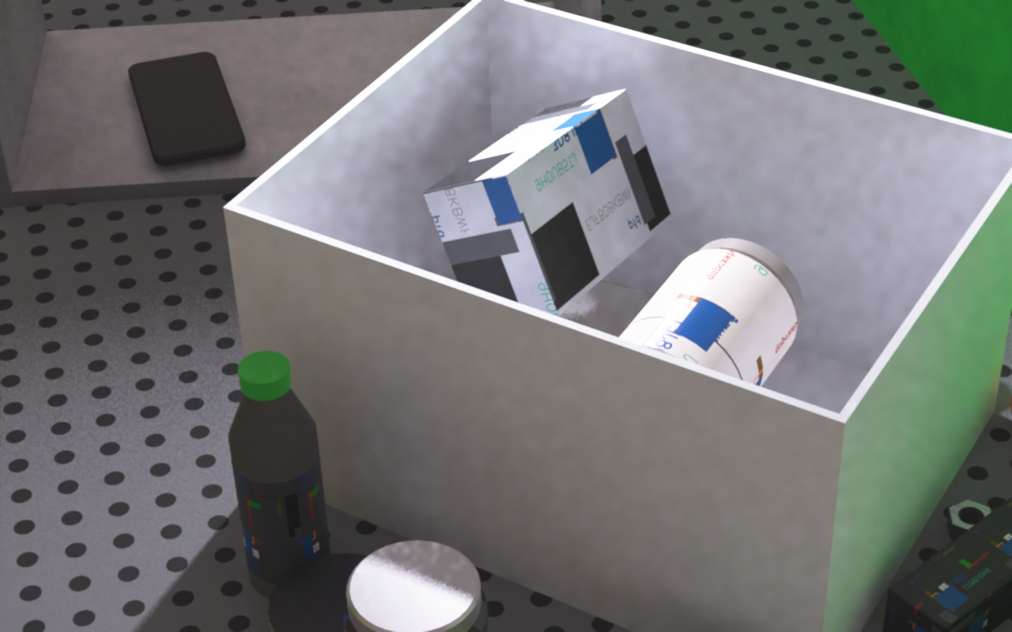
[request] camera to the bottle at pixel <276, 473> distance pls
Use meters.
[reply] 1.17 meters.
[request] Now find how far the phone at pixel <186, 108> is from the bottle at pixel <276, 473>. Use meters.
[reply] 0.56 meters.
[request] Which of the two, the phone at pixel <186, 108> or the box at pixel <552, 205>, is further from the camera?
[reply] The phone.
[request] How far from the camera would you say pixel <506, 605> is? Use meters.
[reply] 1.22 meters.
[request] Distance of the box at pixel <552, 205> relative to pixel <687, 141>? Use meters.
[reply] 0.17 meters.
